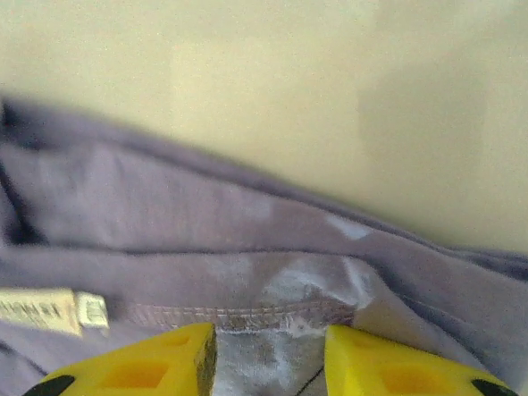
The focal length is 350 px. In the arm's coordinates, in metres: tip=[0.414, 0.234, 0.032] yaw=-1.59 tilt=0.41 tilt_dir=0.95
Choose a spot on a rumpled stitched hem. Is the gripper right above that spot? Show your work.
Rumpled stitched hem: at (251, 315)
Where the gripper would land: (276, 331)
Gap right in the image ~ -0.007 m
Gap up in the image ~ 0.004 m
Image right, in the arm's axes = (cos(yaw), sin(yaw)) = (cos(-1.59), sin(-1.59)) = (-0.019, -1.000)
Image up, in the arm's axes = (-sin(yaw), cos(yaw)) = (1.000, -0.019)
Move = gap right * image right + gap up * image up = -0.007 * (-0.019, -1.000) + 0.004 * (1.000, -0.019) = (0.004, 0.007) m
Goal = tip + move = (0.414, 0.234) + (0.004, 0.007) = (0.418, 0.241) m
Length of the move = sqrt(0.004**2 + 0.007**2) = 0.008 m
Lined up (within 0.02 m)? 0.008 < 0.02, so yes
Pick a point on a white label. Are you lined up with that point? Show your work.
White label: at (36, 308)
Where the gripper would land: (276, 331)
Gap right in the image ~ -0.080 m
Gap up in the image ~ -0.004 m
Image right, in the arm's axes = (cos(yaw), sin(yaw)) = (cos(-1.59), sin(-1.59)) = (-0.019, -1.000)
Image up, in the arm's axes = (-sin(yaw), cos(yaw)) = (1.000, -0.019)
Move = gap right * image right + gap up * image up = -0.080 * (-0.019, -1.000) + (-0.004) * (1.000, -0.019) = (-0.002, 0.080) m
Goal = tip + move = (0.414, 0.234) + (-0.002, 0.080) = (0.412, 0.314) m
Length of the move = sqrt((-0.002)**2 + 0.080**2) = 0.080 m
Lined up (within 0.02 m)? 0.080 >= 0.02, so no
